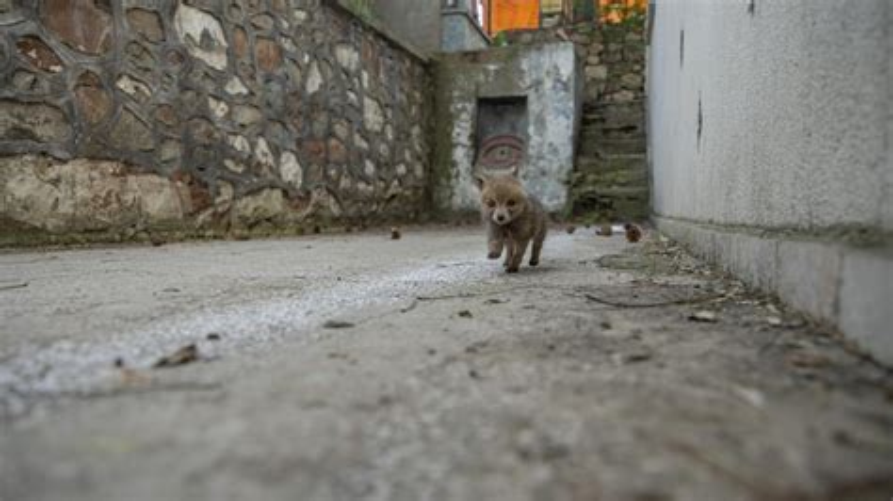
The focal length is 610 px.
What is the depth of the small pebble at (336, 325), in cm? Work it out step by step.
Endpoints: (322, 324), (354, 324)
Actual span ≈ 7.5 cm
Span in pixels = 354 - 322 = 32 px
Depth = focal length × actual span / span in pixels = 610 × 7.5 / 32 = 143.0 cm
